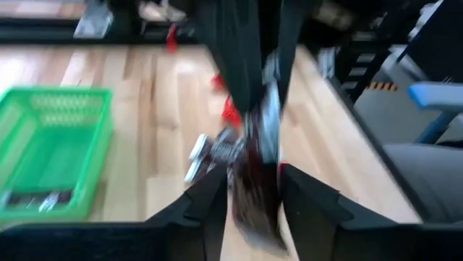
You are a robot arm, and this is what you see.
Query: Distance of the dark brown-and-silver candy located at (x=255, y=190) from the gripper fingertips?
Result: I estimate 0.008 metres.
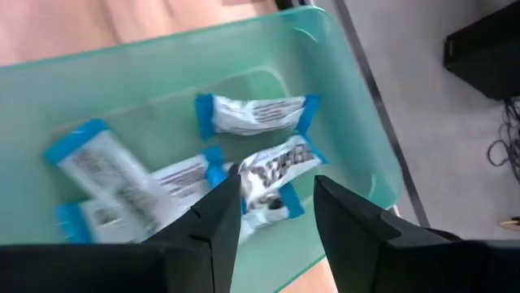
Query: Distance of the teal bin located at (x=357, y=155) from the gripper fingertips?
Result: I estimate 0.088 metres.
